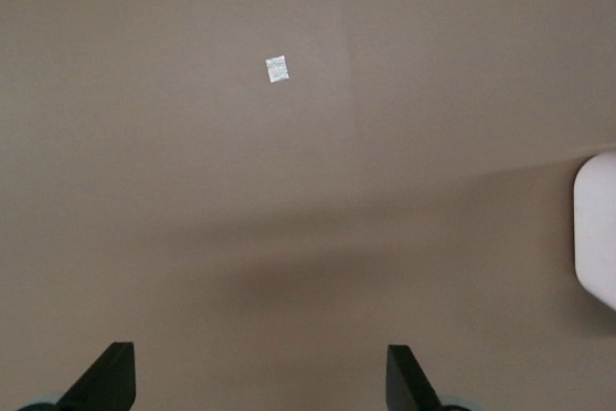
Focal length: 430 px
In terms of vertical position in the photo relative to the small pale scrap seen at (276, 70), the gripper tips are further down.
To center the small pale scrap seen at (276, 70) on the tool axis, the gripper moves 0.7 centimeters left and 18.2 centimeters up.
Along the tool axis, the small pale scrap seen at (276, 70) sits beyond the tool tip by 39.0 centimeters.
